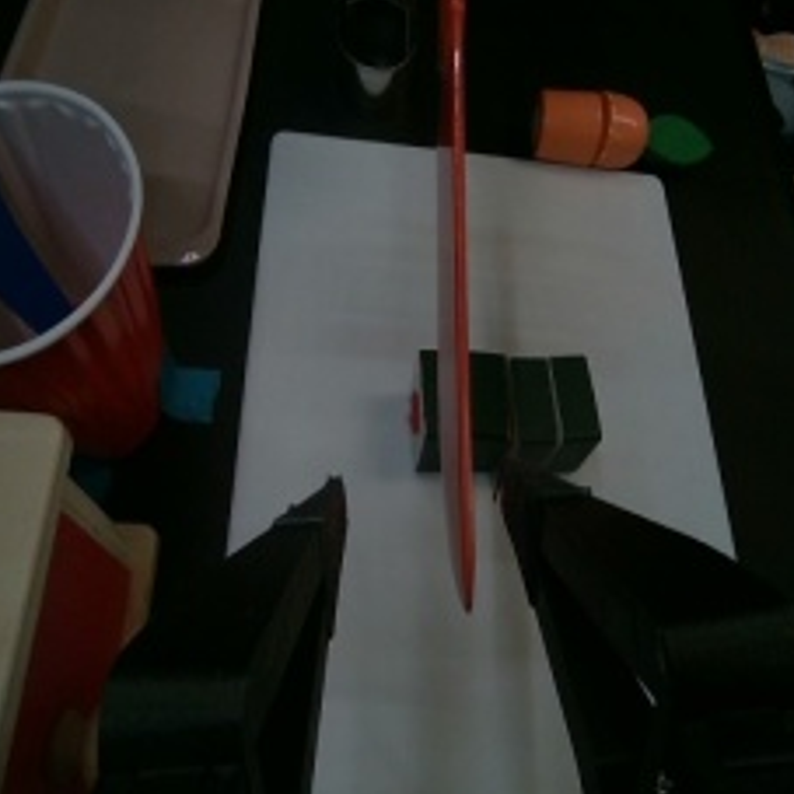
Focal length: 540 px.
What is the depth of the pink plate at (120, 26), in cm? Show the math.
Physical size ≈ 16.6 cm
Edges: (1, 76), (243, 116)
Size in the image = √((243 − 1)² + (116 − 76)²) = 245 px
Depth = focal length × physical size / size in the image = 540 × 16.6 / 245 = 36.6 cm
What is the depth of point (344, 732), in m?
0.275
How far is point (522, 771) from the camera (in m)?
0.279
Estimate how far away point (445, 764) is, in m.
0.276
